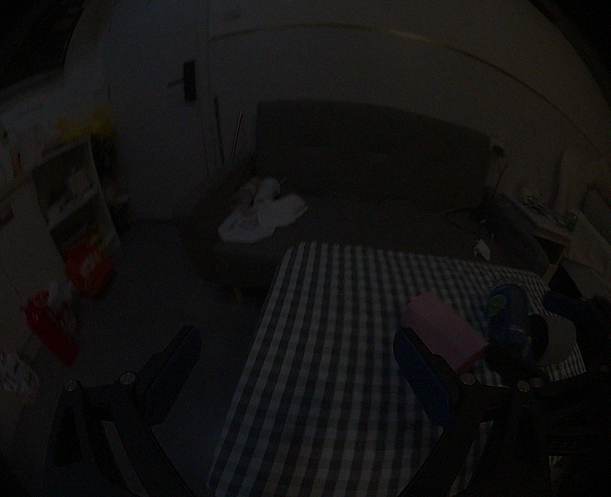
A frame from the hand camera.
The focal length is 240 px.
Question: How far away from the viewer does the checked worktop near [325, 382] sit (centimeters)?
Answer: 20.6

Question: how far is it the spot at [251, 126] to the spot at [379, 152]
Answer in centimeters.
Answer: 65.2

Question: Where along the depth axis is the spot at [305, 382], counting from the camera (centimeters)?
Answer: 20.7

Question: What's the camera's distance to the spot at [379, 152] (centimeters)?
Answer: 91.3

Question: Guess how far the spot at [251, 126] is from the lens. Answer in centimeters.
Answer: 105.2

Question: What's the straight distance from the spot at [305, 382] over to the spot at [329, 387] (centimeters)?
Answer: 2.4

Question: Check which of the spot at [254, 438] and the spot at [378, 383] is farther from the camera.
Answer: spot at [378, 383]

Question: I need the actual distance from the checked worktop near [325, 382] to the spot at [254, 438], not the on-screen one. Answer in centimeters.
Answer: 8.7

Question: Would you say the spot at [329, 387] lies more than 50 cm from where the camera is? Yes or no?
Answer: no

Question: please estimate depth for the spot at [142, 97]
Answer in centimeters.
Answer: 96.6

